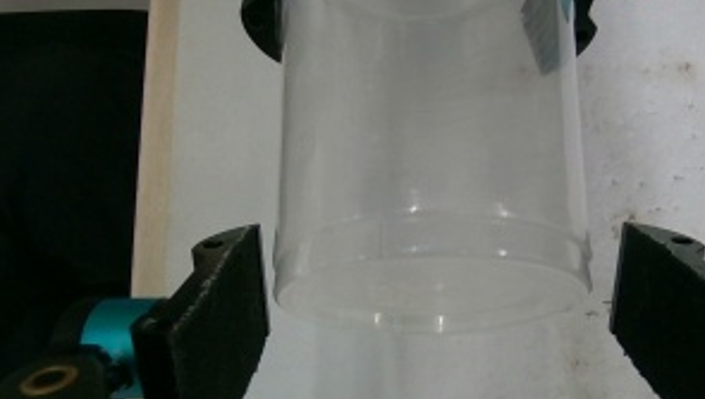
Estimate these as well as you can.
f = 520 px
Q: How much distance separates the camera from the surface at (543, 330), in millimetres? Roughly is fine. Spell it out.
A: One hundred eighty millimetres
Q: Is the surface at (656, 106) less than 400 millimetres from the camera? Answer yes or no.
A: Yes
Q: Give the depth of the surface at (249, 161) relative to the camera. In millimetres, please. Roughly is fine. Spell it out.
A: Two hundred two millimetres
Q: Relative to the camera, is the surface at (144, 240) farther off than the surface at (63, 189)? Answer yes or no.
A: No
